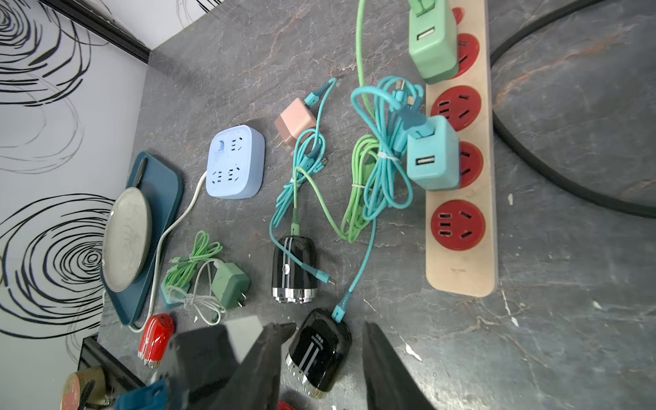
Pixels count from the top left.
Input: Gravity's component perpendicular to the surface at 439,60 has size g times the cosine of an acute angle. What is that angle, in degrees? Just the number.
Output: 87
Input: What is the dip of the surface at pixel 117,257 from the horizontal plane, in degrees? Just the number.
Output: 3
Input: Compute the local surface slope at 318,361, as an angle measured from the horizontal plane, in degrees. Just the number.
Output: 7
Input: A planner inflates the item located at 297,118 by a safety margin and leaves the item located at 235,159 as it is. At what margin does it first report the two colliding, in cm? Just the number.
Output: 3.5
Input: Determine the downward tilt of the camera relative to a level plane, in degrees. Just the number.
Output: 60
